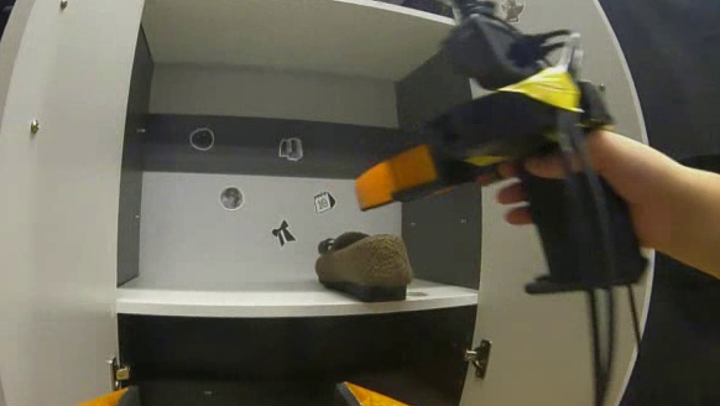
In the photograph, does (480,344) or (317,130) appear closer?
(480,344)

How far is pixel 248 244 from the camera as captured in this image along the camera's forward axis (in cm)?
66.1

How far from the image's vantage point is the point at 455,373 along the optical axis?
0.518 metres

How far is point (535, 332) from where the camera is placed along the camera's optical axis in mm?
402

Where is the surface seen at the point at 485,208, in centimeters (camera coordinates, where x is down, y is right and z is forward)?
(0.7, 17.2, 51.8)

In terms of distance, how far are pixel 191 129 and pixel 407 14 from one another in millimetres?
425

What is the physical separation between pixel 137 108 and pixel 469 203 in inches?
20.07

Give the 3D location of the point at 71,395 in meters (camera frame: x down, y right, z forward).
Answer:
(0.154, -0.189, 0.187)

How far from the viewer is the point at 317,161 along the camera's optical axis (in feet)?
2.317

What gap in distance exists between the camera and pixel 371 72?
72.4 cm

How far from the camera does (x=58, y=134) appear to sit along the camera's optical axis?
0.620 feet

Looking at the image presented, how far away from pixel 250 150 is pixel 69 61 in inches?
18.76

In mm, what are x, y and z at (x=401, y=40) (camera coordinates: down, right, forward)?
(-299, 83, 601)

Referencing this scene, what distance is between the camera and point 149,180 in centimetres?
60.8

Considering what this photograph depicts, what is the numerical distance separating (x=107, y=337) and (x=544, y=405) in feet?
1.551

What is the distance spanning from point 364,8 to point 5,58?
492mm

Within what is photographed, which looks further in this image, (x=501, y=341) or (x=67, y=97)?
(x=501, y=341)

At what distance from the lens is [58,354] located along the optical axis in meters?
0.177

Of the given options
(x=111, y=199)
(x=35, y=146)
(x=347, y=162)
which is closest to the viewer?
(x=35, y=146)

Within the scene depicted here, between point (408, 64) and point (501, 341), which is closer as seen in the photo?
point (501, 341)

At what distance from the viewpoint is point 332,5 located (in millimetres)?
501

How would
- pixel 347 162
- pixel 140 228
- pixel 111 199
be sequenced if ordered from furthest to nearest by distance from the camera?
pixel 347 162 → pixel 140 228 → pixel 111 199

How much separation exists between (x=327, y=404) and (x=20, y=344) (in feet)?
1.549
